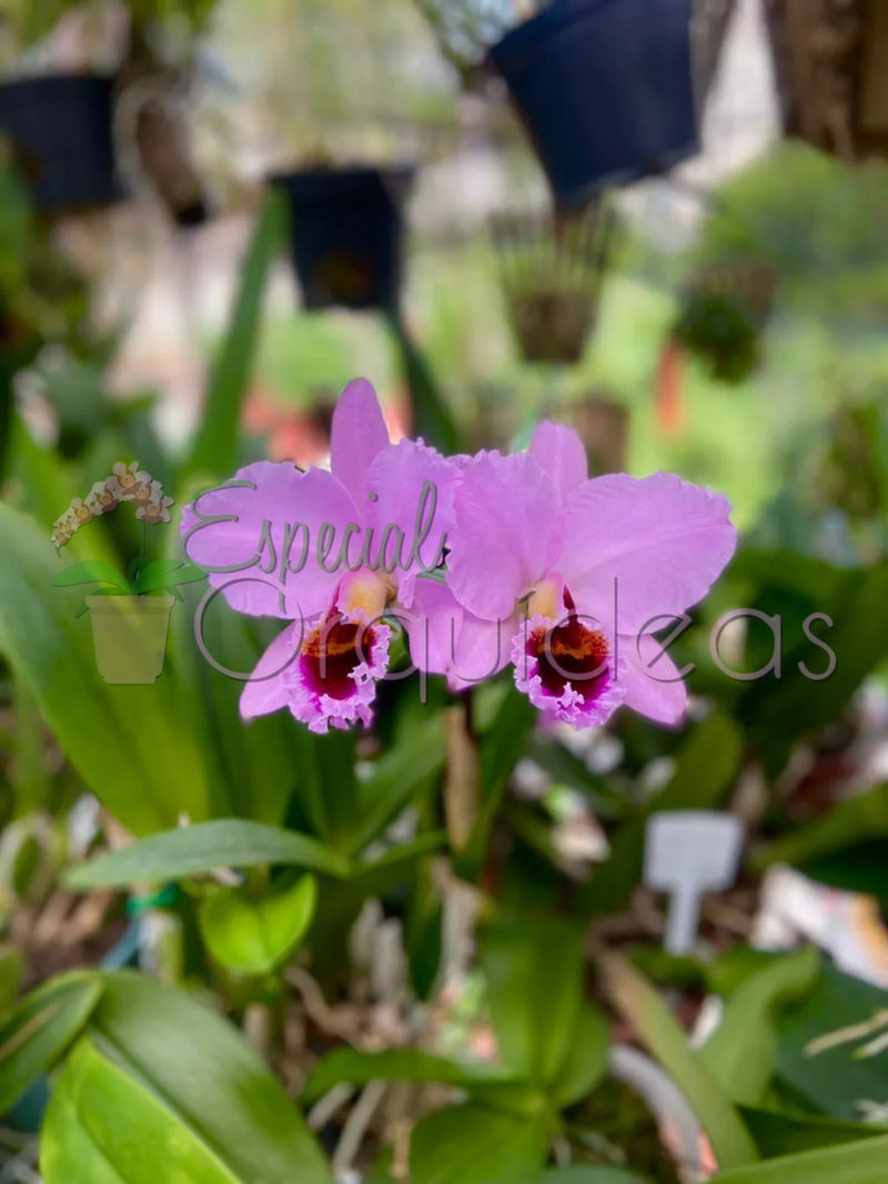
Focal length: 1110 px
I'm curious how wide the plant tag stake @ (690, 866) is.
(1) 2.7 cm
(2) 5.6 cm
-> 2
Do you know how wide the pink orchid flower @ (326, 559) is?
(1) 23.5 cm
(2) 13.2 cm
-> 2
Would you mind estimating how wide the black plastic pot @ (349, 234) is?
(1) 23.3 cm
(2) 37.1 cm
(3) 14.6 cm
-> 3
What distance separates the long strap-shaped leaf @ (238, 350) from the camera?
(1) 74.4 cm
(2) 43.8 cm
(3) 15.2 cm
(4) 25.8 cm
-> 1
